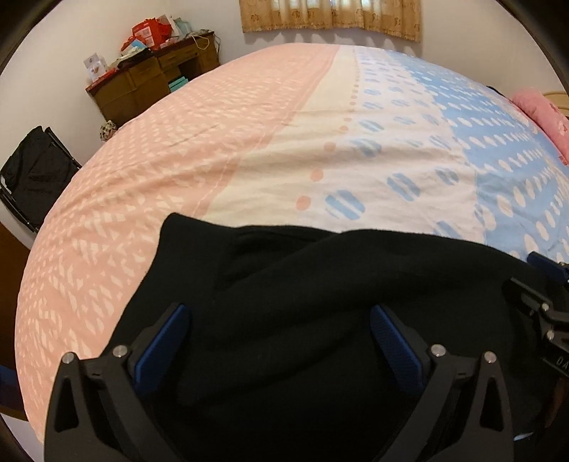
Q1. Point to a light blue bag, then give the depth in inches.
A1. not in view

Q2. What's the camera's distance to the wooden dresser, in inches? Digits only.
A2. 40.0

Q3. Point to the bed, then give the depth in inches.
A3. (249, 142), 7.8 in

